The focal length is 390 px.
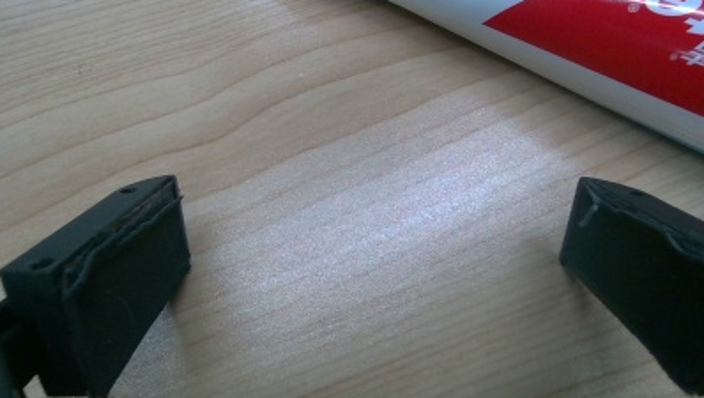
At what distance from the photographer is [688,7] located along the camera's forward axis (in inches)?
3.57

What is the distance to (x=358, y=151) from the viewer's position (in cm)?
11.1

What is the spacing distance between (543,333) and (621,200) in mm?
40

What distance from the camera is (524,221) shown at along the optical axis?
0.342 ft

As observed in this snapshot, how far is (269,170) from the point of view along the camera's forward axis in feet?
0.35

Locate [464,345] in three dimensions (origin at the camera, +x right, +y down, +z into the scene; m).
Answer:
(0.027, 0.035, 0.092)

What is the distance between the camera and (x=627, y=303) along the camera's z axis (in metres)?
0.07

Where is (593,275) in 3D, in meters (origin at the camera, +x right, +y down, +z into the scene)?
(0.050, 0.016, 0.079)

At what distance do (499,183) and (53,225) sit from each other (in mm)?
121

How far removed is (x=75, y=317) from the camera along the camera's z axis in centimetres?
5.5

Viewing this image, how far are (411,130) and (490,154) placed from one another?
2.4cm

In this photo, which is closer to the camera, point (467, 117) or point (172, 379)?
point (172, 379)

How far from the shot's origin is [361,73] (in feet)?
0.40

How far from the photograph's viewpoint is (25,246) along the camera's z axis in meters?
0.10

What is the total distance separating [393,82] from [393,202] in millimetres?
40

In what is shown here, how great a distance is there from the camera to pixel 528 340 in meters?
0.09

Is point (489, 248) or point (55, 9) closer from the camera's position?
point (489, 248)

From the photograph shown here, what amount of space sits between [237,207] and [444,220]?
56 mm

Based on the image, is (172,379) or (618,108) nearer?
(172,379)

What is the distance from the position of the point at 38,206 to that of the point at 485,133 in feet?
0.41

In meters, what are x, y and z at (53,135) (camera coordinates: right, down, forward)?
(-0.086, -0.019, 0.110)
